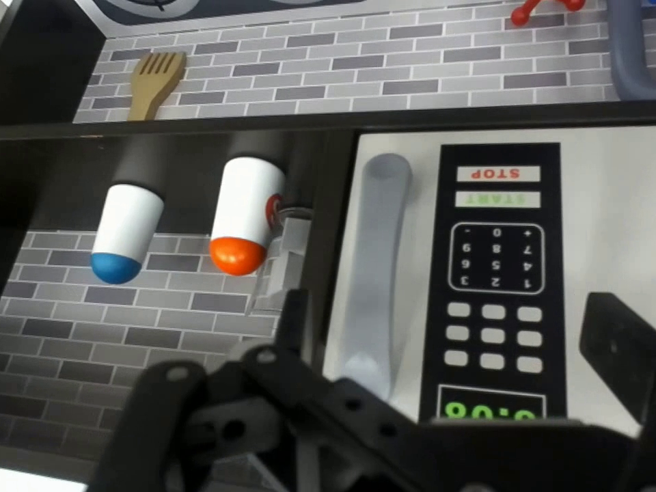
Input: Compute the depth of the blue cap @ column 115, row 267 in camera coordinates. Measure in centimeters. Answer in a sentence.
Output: From where the picture was taken, the blue cap @ column 115, row 267 is about 30.0 centimeters away.
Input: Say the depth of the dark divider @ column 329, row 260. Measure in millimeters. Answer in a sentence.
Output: The camera sees the dark divider @ column 329, row 260 at a depth of 204 millimeters.
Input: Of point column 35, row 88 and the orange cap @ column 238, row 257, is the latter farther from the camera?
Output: no
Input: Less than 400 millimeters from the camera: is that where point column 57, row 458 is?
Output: yes
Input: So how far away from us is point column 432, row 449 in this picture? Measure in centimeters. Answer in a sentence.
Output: Looking through the camera, point column 432, row 449 is about 7.8 centimeters away.
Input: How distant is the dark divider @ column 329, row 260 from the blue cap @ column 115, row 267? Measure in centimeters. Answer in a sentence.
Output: The Euclidean distance from the blue cap @ column 115, row 267 to the dark divider @ column 329, row 260 measures 15.7 centimeters.
